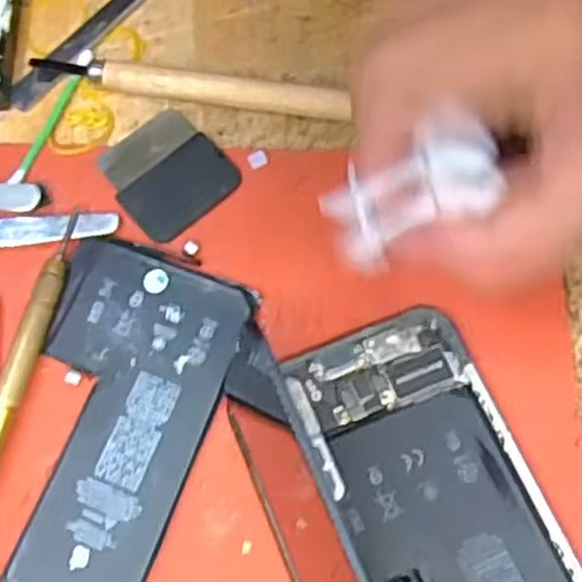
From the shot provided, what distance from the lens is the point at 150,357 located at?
259mm

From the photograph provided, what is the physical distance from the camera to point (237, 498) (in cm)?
25.2

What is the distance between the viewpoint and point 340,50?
1.004ft

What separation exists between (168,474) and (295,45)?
16.5 centimetres

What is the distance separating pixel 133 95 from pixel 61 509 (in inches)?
5.79

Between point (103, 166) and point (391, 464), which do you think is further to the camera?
point (103, 166)

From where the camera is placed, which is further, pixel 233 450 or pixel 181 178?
pixel 181 178

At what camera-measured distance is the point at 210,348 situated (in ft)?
0.854

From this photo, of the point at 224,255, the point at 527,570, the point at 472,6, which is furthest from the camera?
the point at 224,255

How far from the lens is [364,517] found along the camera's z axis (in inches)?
9.64

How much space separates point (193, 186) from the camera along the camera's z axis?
0.920ft

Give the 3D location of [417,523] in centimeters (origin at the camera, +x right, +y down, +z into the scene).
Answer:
(3.6, 6.7, 24.6)

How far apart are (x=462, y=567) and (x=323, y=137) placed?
0.490 feet

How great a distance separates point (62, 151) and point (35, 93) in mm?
31

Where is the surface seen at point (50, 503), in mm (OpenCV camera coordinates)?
(-72, 63, 245)

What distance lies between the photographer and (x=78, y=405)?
258 millimetres

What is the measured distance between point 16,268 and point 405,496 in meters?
0.143

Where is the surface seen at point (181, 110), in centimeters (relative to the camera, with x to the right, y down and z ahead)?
(-4.1, -6.8, 29.6)

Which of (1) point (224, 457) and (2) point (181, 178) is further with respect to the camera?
(2) point (181, 178)

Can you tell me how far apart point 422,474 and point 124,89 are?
169 mm

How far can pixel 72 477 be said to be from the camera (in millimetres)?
248

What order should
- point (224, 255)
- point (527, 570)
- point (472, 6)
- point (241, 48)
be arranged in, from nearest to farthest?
point (472, 6), point (527, 570), point (224, 255), point (241, 48)

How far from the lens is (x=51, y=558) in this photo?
0.240 meters
